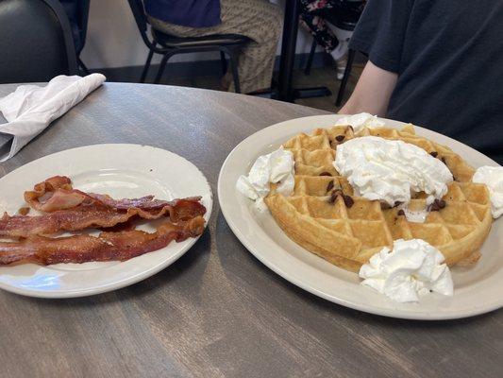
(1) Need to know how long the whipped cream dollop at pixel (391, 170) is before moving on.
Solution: approximately 93 millimetres
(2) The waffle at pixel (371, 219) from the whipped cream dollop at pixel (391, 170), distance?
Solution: approximately 41 millimetres
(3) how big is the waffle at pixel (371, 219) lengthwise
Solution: approximately 175 millimetres
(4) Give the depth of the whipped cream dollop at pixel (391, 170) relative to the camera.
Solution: approximately 480 millimetres
